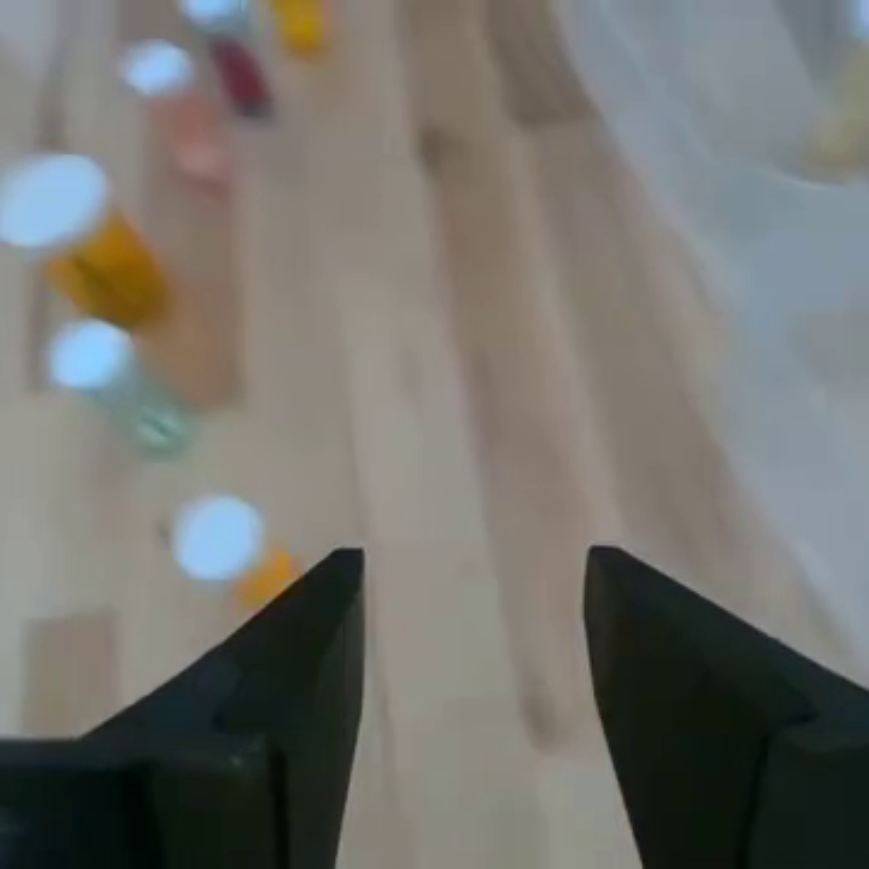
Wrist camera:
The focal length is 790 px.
Comparing the pale yellow pill bottle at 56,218 and the cap at 88,348, the physically smaller object is the cap.
Seen from the camera, the offset of the cap at 88,348 from the pale yellow pill bottle at 56,218 is 0.02 meters right, 0.05 meters down and 0.02 meters back.
